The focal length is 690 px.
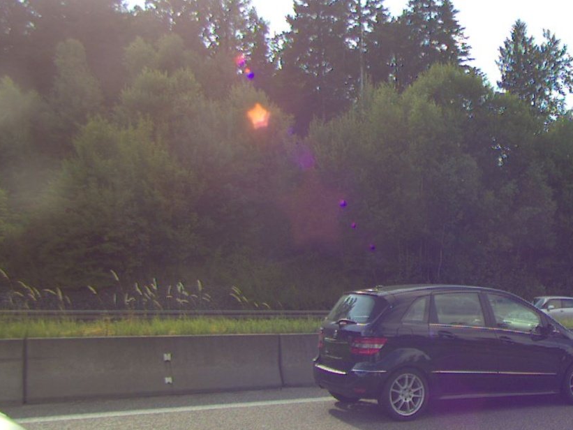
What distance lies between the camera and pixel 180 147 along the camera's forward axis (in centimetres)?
3656

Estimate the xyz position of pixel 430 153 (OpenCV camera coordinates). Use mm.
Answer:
(7940, -3242, 37484)

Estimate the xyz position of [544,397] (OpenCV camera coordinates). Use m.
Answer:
(3.55, 2.41, 8.94)

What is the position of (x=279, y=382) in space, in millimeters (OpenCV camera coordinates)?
(-74, 1709, 7305)

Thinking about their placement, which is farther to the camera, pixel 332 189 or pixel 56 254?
pixel 332 189

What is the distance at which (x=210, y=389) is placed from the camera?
9.95m

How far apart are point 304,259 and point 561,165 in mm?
17720

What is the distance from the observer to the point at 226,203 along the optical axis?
3640 cm

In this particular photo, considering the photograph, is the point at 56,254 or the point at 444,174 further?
the point at 444,174

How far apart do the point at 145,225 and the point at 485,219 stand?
17.6m

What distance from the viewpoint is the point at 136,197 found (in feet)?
114

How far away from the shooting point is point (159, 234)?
34750 mm

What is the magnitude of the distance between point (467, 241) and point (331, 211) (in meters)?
8.93

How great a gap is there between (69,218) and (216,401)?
24951 mm

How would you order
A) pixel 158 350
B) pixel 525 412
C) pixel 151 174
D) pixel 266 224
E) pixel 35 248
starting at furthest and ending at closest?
pixel 266 224 → pixel 151 174 → pixel 35 248 → pixel 158 350 → pixel 525 412

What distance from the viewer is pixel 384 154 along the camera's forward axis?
37.0 m

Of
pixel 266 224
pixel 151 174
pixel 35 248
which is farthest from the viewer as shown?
pixel 266 224

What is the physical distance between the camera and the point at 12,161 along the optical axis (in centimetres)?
5147

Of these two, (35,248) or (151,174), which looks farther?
(151,174)

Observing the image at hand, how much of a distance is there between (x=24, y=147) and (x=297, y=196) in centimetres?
2244

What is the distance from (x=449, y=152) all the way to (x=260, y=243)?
443 inches

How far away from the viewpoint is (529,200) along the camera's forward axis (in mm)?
38607

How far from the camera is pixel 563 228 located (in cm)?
3972
